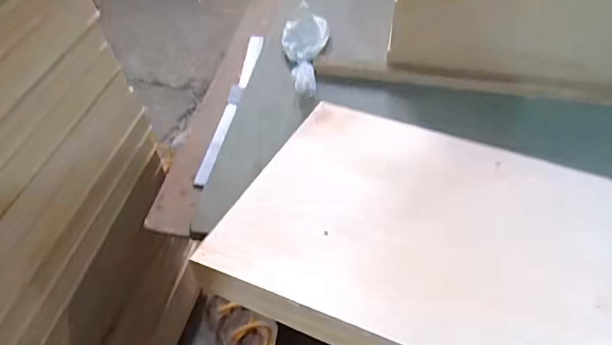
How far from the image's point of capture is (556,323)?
344mm

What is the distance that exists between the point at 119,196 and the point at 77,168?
0.093m

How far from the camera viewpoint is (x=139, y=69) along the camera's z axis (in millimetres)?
1319

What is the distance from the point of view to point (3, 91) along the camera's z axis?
38.0 cm

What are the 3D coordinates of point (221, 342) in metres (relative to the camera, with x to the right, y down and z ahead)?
(-0.154, 0.309, 0.848)

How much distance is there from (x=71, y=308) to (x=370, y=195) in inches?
13.87

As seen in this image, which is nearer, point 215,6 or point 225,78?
point 225,78

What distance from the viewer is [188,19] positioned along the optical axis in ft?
4.816

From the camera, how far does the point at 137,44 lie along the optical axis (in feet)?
4.541

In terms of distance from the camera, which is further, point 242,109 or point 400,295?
point 242,109

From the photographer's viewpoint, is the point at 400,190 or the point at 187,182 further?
the point at 187,182

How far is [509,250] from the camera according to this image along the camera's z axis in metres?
0.389

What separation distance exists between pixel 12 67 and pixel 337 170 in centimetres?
28.6

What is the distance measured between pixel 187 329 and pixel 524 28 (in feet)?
2.386

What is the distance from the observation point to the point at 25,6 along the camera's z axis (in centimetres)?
38.5

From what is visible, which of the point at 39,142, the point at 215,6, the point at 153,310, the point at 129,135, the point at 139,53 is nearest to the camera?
the point at 39,142

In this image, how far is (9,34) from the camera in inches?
14.81

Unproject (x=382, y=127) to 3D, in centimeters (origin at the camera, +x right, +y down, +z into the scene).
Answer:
(7.9, -4.7, 47.9)

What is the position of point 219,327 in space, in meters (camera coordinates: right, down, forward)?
(-0.159, 0.288, 0.864)

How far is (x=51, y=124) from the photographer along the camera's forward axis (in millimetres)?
434

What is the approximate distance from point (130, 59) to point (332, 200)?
1115mm

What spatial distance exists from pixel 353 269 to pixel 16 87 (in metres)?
0.318

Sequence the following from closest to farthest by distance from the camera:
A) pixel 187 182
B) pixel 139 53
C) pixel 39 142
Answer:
pixel 39 142, pixel 187 182, pixel 139 53
